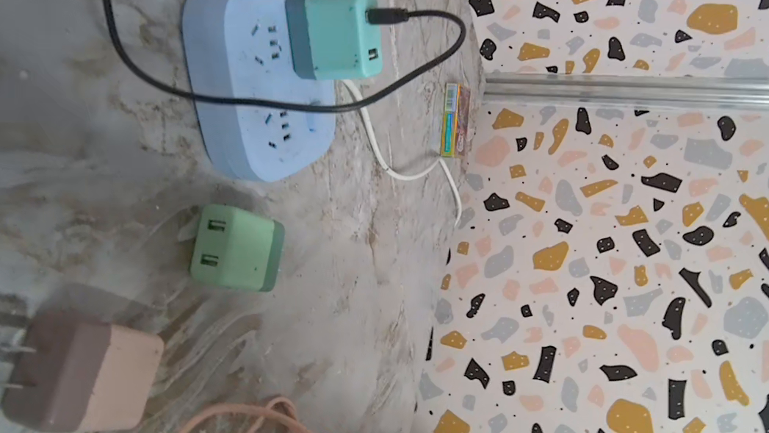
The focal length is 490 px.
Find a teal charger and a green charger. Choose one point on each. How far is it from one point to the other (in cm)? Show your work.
Teal charger: at (337, 41), depth ≈ 26.7 cm
Green charger: at (239, 240), depth ≈ 26.8 cm
Gap across the image ≈ 11.4 cm
Depth gap = 26.8 - 26.7 = 0.1 cm
Distance = √(gap across the image² + depth gap²) = √(11.4² + 0.1²) = 11.4 cm
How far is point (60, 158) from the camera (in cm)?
19.8
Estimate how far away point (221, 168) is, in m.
0.27
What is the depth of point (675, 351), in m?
0.72
